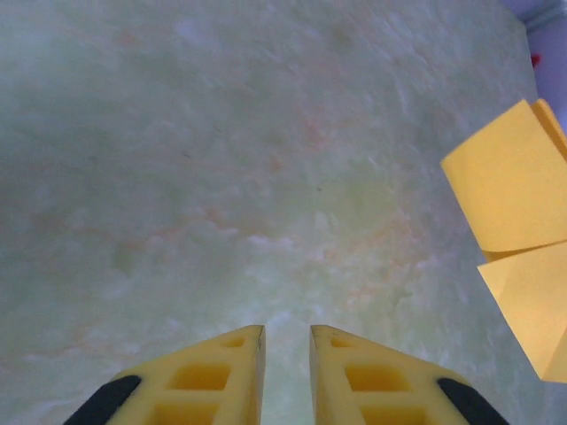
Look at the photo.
Depth-wise, along the approach, the thin orange paper sheet seen at (507, 173) lies in front of the fingers by 181 millimetres.
With respect to the gripper tips, the lateral displacement of the thin orange paper sheet seen at (507, 173) is 167 millimetres right.
